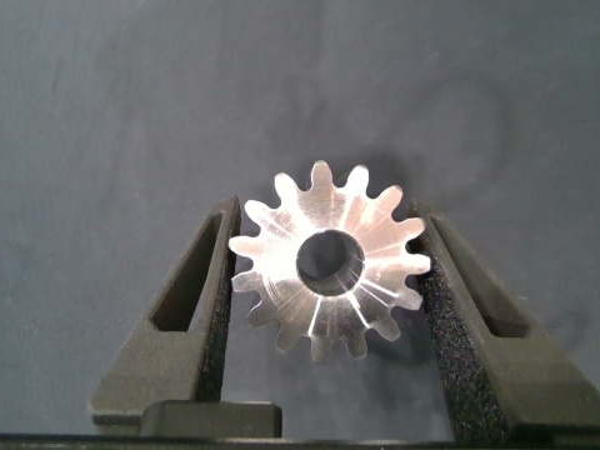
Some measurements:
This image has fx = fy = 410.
which is deeper the spot at pixel x=124, y=130 or the spot at pixel x=559, y=430
Tell me briefly. -> The spot at pixel x=124, y=130, by depth.
What distance is the spot at pixel x=104, y=195 from the camera at? Tell me briefly. -> 167 millimeters from the camera.
Can you tell how far the spot at pixel x=539, y=239 is from the camera? Tell me briefly. -> Depth: 163 millimeters.
So how far away from us is the spot at pixel x=471, y=73 in this picture? Tell me briefly. -> Approximately 157 millimeters.
Quick one: depth of the spot at pixel x=450, y=176? Tell me briefly. -> Estimated at 162 millimeters.
the depth at the spot at pixel x=175, y=68? Tell me briefly. -> About 160 millimeters from the camera.
Estimate the true distance between the spot at pixel x=539, y=239 and the spot at pixel x=471, y=73. Tell me briefly. -> Close to 71 millimeters.
